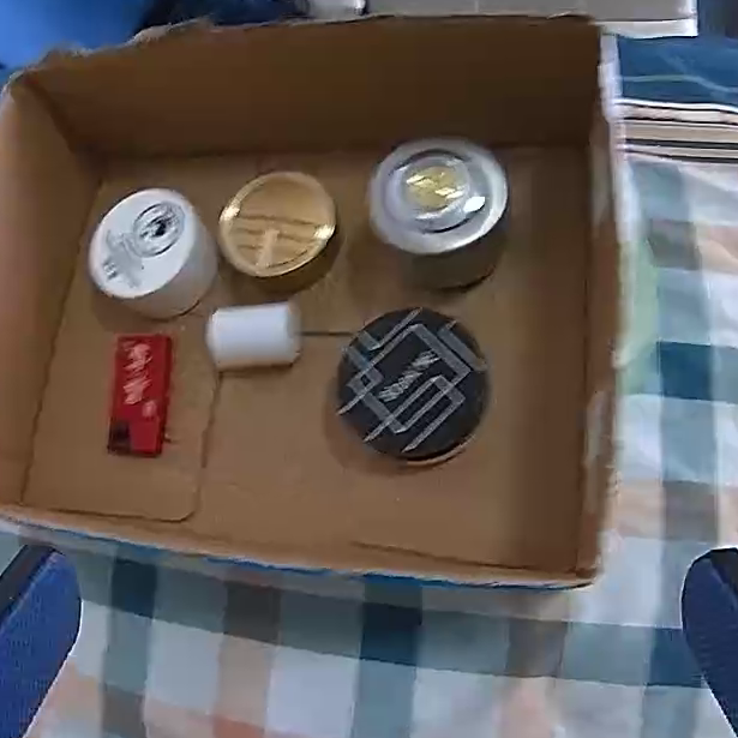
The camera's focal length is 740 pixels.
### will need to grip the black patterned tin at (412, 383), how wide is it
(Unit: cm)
About 7.8cm.

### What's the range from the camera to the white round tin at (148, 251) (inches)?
About 15.9in.

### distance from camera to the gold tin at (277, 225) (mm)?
About 407mm.

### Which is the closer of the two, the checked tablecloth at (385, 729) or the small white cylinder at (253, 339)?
The checked tablecloth.

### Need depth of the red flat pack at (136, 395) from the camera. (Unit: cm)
About 40.8cm.

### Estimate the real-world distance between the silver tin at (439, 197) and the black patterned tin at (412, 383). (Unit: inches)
About 3.6in.

